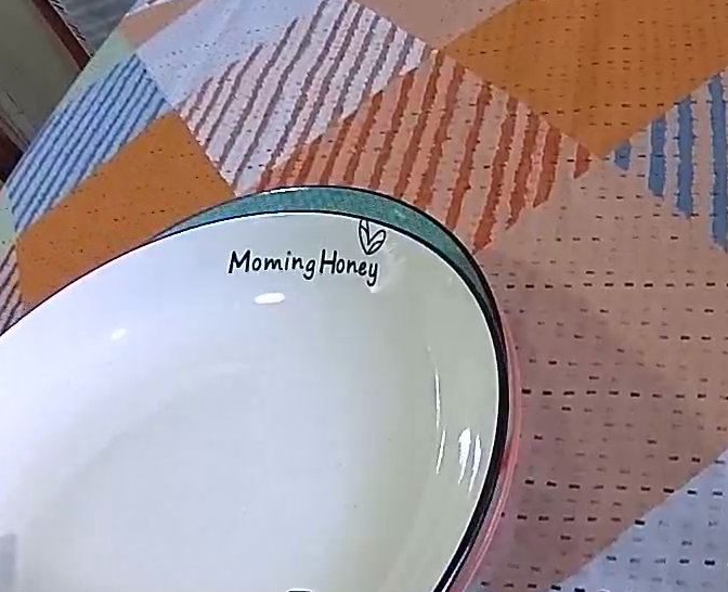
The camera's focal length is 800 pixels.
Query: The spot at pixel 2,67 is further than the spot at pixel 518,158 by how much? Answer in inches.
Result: 56.0 inches
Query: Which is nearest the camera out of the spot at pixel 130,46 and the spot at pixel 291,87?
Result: the spot at pixel 291,87
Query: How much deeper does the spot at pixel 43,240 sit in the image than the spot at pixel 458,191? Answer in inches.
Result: 4.9 inches
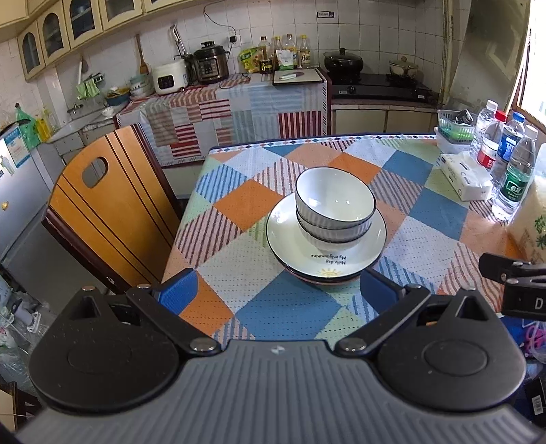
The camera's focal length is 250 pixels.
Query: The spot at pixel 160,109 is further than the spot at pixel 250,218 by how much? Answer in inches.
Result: 32.3 inches
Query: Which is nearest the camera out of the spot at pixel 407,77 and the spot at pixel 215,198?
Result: the spot at pixel 215,198
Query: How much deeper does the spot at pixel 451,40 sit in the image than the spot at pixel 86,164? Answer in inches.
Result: 15.0 inches
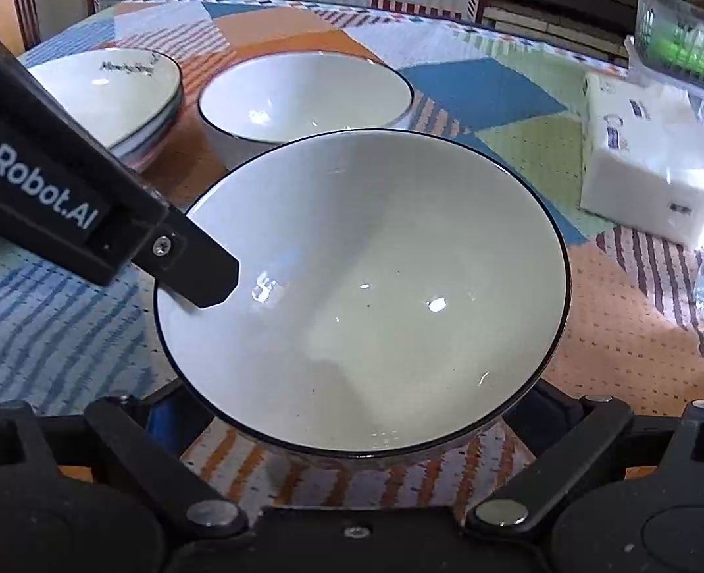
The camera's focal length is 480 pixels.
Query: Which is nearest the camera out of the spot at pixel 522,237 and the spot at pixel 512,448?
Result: the spot at pixel 522,237
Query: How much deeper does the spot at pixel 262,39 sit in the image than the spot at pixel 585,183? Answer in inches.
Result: 7.3 inches
